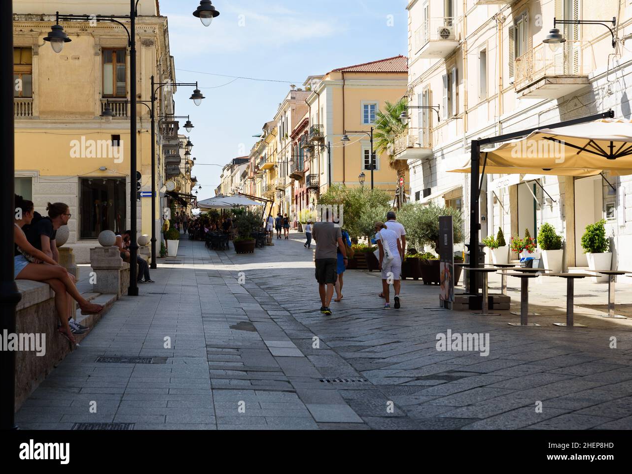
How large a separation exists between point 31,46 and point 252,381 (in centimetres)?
2541

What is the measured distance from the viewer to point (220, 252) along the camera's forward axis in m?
35.2

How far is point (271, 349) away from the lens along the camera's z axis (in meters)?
8.87

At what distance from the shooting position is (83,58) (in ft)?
93.4

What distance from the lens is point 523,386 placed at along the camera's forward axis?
21.3ft

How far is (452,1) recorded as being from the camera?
2822 centimetres

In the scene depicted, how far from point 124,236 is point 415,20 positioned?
2137 centimetres

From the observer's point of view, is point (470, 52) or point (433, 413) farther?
point (470, 52)

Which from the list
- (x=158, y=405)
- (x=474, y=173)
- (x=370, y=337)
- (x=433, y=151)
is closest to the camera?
(x=158, y=405)

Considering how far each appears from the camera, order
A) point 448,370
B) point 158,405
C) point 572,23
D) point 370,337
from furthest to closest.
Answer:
point 572,23
point 370,337
point 448,370
point 158,405

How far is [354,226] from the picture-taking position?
1040 inches

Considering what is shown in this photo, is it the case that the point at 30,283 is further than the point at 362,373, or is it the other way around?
the point at 362,373

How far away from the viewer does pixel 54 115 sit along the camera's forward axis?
1118 inches

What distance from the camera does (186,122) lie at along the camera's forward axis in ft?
103

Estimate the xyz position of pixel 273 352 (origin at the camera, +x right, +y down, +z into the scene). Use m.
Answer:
(-0.52, 1.39, 8.65)

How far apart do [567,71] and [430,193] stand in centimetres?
1320

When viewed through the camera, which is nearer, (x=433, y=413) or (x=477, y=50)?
(x=433, y=413)

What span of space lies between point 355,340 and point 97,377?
399 cm

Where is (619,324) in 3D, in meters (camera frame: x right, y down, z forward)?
(4.33, 1.25, 10.25)

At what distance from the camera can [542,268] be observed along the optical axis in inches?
807

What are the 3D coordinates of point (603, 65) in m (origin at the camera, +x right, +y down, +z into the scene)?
(6.80, -4.05, 17.01)

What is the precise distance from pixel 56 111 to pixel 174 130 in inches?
527
